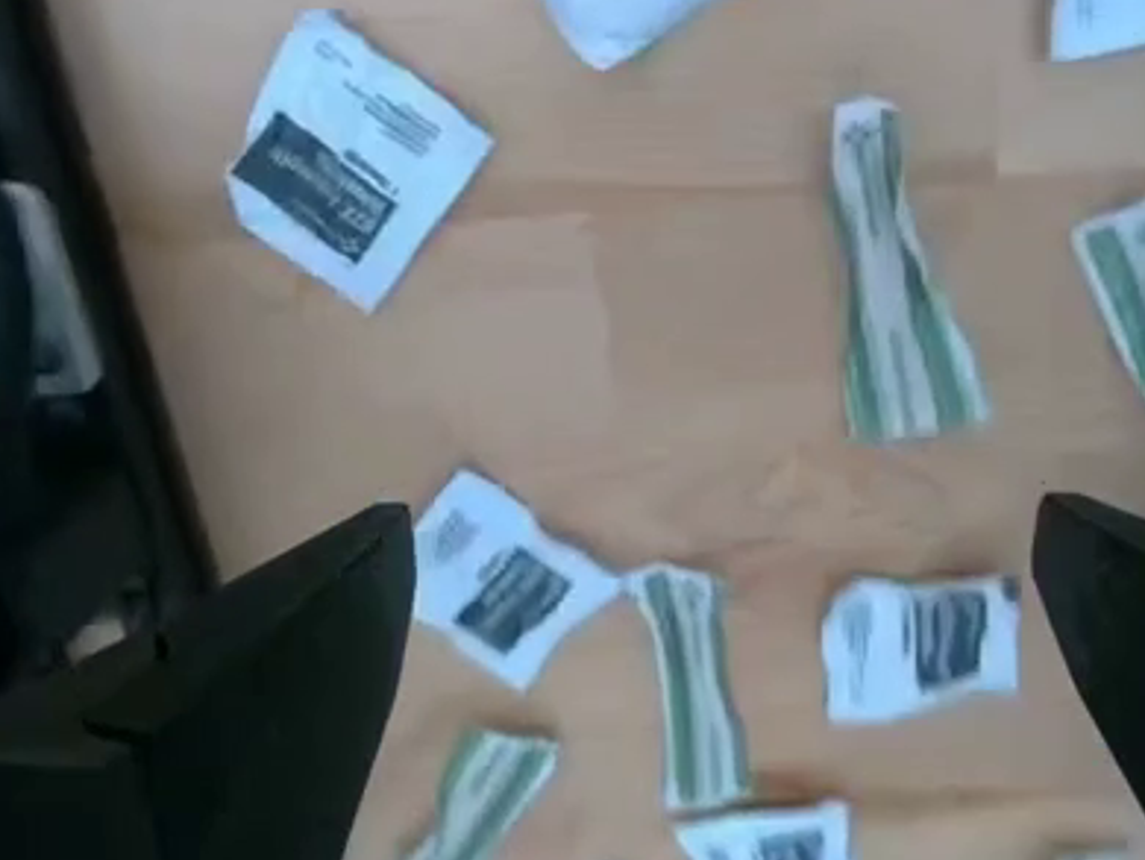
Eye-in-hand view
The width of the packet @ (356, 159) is 4.8 cm.
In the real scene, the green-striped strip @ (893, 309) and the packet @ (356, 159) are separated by 13.0 cm, point to point.
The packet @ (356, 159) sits 21.7 cm from the camera.
